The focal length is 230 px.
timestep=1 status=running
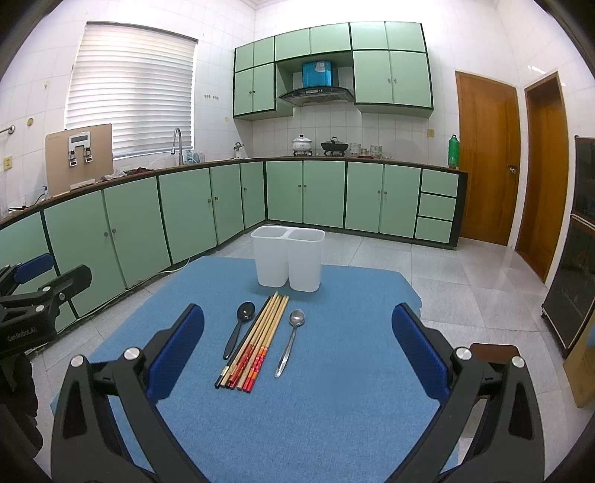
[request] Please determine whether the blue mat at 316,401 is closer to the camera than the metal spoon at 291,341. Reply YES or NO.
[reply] YES
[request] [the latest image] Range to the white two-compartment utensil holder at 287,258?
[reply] 47.7 cm
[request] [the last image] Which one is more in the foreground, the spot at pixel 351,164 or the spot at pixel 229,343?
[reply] The spot at pixel 229,343
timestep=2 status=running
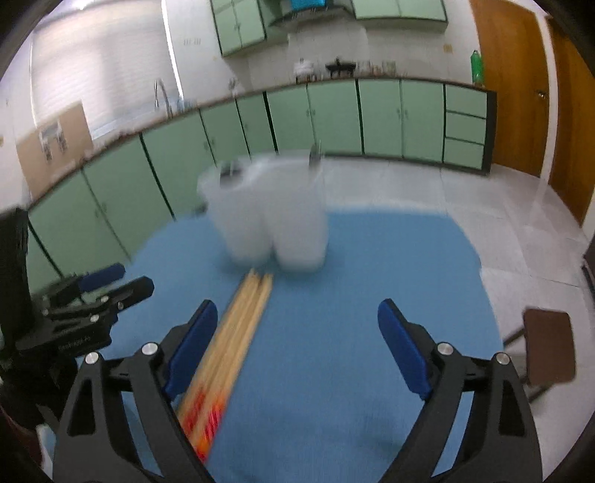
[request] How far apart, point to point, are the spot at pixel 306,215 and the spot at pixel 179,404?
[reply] 24.2 cm
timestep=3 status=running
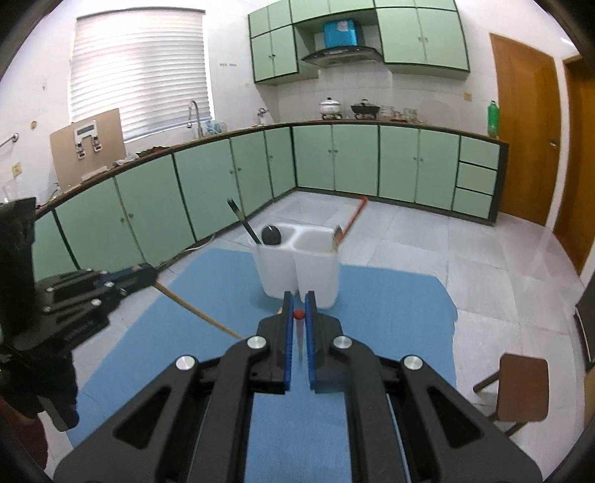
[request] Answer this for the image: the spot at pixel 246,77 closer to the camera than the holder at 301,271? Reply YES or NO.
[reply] NO
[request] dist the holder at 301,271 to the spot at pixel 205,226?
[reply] 145.4 cm
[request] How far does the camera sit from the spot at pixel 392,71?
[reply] 163.8 cm
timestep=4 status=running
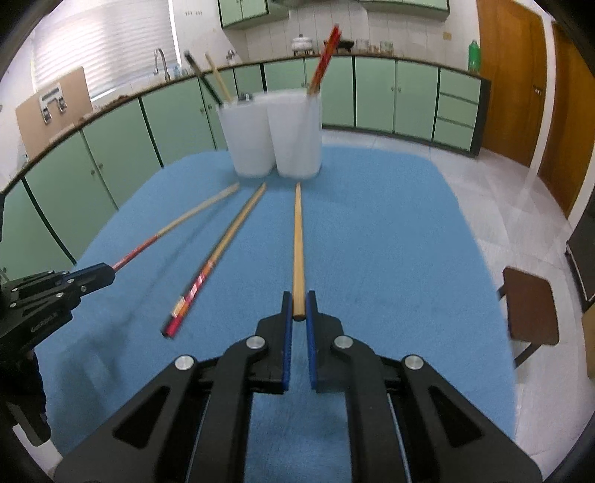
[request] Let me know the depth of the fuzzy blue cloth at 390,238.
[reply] 22.8 cm
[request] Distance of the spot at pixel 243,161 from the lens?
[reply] 33.4 cm
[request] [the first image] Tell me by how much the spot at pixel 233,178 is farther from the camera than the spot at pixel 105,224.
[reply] 100.6 cm
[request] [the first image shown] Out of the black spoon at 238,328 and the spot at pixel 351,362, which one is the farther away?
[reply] The black spoon at 238,328
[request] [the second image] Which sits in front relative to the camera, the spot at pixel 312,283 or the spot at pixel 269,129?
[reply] The spot at pixel 312,283
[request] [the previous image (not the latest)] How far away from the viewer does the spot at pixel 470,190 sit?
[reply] 150.6 cm
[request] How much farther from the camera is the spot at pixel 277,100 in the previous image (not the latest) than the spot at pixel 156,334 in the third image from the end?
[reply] 238.1 cm
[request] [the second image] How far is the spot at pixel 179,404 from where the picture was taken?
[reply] 16.0 cm
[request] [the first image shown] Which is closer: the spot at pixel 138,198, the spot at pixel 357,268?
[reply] The spot at pixel 357,268
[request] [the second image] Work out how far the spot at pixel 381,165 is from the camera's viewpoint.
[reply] 177.8 cm
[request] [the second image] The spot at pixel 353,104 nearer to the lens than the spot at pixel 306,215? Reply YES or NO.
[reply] NO
